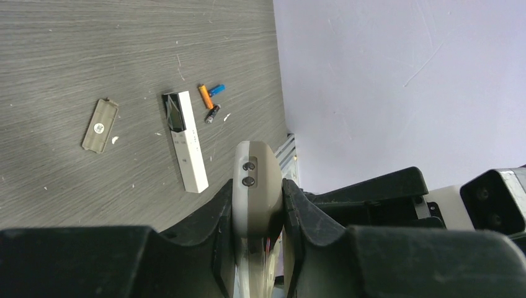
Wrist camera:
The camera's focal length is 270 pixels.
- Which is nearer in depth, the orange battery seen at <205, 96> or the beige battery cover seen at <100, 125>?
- the beige battery cover
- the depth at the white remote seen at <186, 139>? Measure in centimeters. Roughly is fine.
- 38 centimeters
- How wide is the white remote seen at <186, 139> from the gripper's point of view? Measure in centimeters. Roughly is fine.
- 4 centimeters
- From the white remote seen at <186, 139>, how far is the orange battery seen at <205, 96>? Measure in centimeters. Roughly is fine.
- 10 centimeters
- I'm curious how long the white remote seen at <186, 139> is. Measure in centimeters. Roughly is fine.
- 15 centimeters
